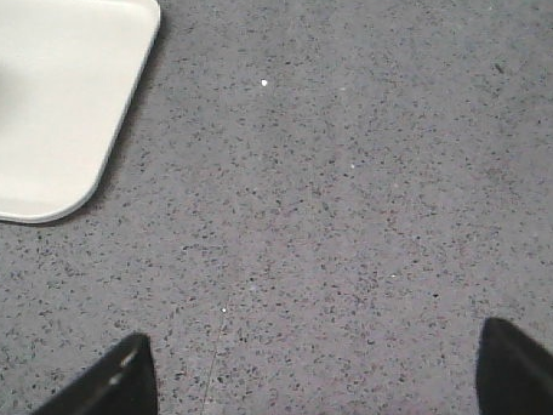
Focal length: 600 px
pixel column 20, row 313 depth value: 339 mm
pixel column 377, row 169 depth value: 395 mm
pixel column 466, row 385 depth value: 313 mm
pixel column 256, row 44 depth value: 464 mm
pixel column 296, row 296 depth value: 343 mm
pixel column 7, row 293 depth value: 346 mm
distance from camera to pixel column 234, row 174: 393 mm
